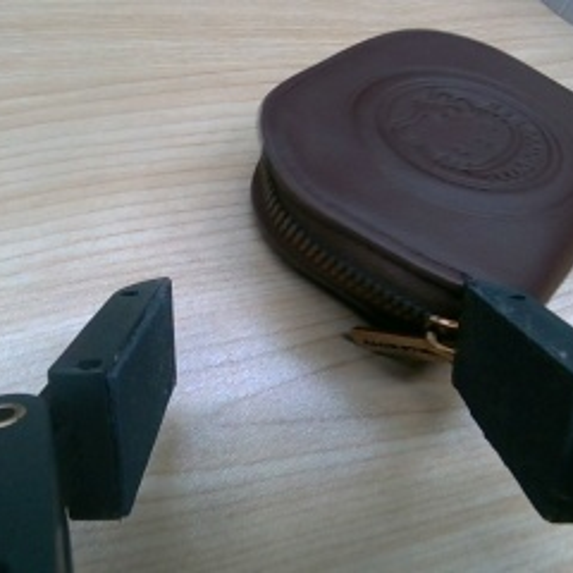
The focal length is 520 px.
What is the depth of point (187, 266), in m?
0.139
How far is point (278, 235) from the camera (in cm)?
13.2
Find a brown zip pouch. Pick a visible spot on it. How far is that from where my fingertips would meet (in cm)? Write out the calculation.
Where the fingertips would meet: at (311, 321), depth ≈ 11.4 cm
Brown zip pouch: at (445, 173), depth ≈ 12.5 cm
Ahead = object depth − fingertip depth = 12.5 − 11.4 = 1.1 cm
Right of the fingertips ≈ 3.3 cm
Down from the fingertips ≈ -3.5 cm
Distance = √(ahead² + right² + down²) = √(1.1² + 3.3² + (-3.5)²) = 4.9 cm
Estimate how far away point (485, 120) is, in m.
0.140
